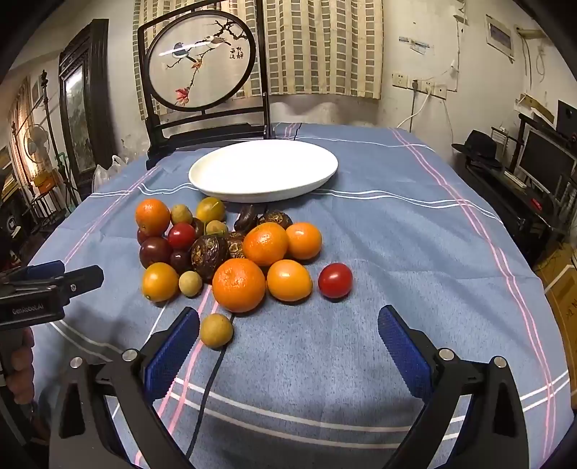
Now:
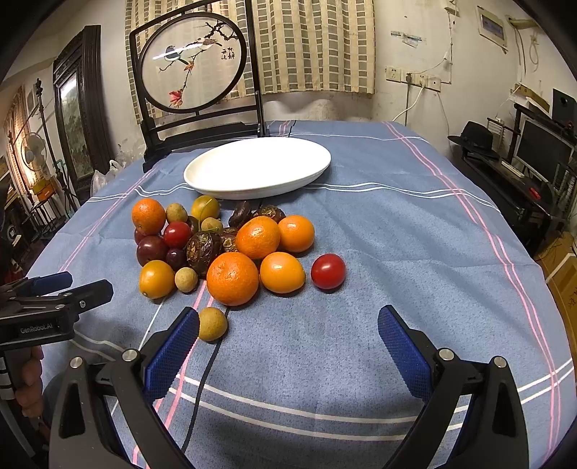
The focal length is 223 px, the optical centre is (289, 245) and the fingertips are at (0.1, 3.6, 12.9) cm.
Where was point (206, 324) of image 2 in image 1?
[211, 331]
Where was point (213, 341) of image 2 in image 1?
[218, 348]
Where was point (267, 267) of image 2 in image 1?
[274, 274]
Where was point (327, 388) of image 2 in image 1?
[332, 397]
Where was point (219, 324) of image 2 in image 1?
[224, 331]
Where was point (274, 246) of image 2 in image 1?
[282, 253]
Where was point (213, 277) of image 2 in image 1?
[219, 283]
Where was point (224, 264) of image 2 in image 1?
[231, 270]
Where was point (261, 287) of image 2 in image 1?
[267, 294]
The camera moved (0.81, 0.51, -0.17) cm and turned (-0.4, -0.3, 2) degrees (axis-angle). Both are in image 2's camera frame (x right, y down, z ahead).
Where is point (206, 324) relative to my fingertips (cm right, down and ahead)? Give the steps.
Match in image 1: (211, 331)
Lens distortion: too large to triangulate
Estimated depth ≈ 15.2 cm
Right of the camera ≈ -6.3 cm
Down from the camera ≈ 6.0 cm
From the fingertips = (right, down, depth) − fingertips = (-6.3, 6.0, 15.2) − (0.1, 3.6, 12.9) = (-6.4, 2.4, 2.3) cm
Between the fingers? no
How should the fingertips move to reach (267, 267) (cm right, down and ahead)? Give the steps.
Match in image 1: (274, 274)
Lens distortion: small
With the camera's turn undone = (274, 274) rotated by (0.4, 0.3, -2) degrees = (276, 273)
Parallax in x = 276 − 267 = 9 px, too small to triangulate
Estimated depth ≈ 18.2 cm
Right of the camera = (x − centre x) × depth / focal length = (267 − 289) × 18.2 / 223 = -1.8 cm
Down from the camera = (y − centre y) × depth / focal length = (267 − 245) × 18.2 / 223 = 1.8 cm
From the fingertips = (right, down, depth) − fingertips = (-1.8, 1.8, 18.2) − (0.1, 3.6, 12.9) = (-1.9, -1.8, 5.3) cm
Between the fingers? no
